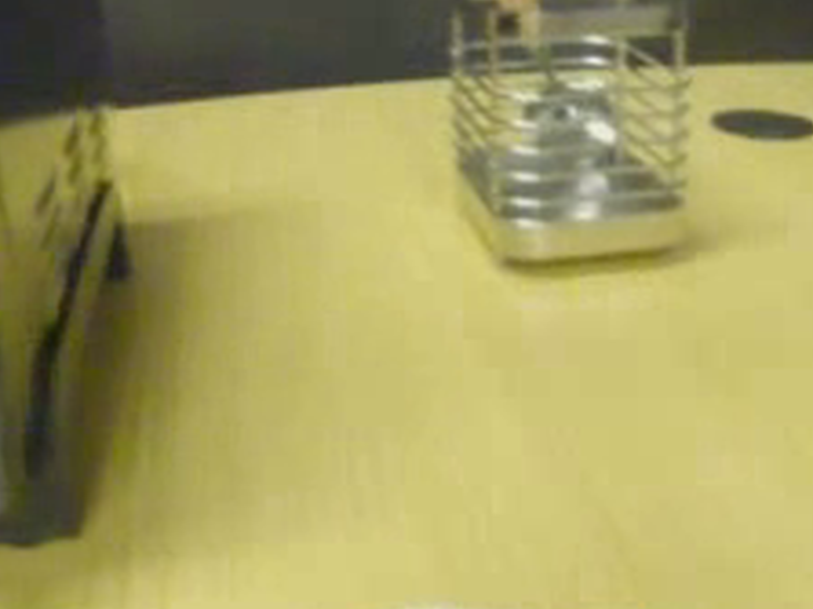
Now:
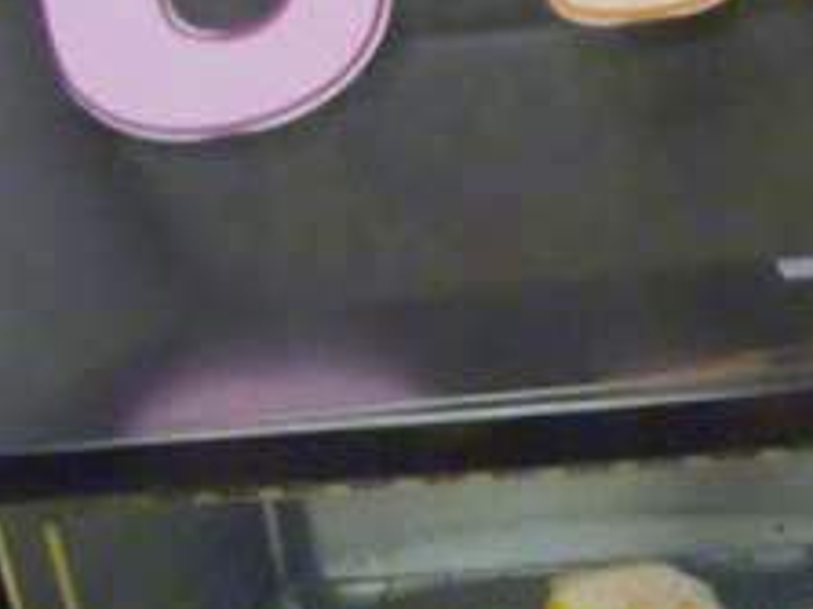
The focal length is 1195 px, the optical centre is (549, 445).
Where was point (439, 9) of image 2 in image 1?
out of view
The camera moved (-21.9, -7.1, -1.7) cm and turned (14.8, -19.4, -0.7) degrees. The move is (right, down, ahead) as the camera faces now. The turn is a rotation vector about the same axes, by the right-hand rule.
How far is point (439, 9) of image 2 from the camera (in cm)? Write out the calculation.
In image 1: out of view, so can't triangulate
Depth by eye: about 68.9 cm
